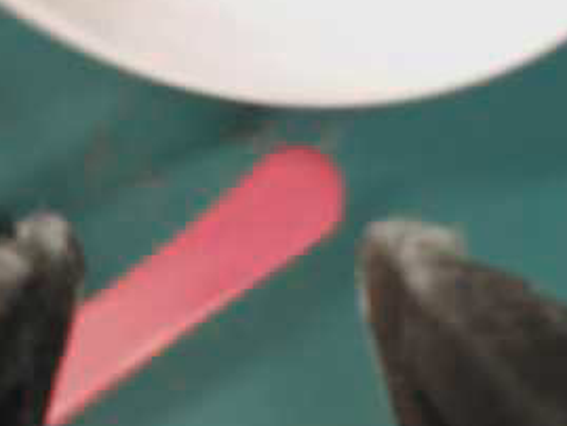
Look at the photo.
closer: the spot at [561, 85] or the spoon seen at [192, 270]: The spoon seen at [192, 270].
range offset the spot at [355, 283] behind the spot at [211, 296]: 3.7 cm.
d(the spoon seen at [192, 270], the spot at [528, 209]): 8.1 cm.
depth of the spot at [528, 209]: 28.1 cm.
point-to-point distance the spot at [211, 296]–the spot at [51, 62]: 5.7 cm.
